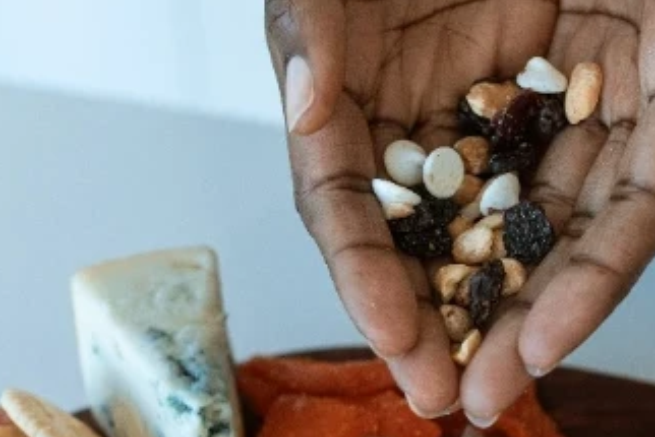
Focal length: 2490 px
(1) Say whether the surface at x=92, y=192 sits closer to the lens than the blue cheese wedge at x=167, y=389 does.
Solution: no
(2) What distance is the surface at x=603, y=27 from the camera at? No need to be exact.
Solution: 79 cm
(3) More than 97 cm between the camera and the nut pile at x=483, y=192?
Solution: no
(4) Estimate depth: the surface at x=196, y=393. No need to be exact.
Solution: 71 cm
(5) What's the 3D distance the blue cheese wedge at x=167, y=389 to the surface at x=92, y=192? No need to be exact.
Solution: 24 cm
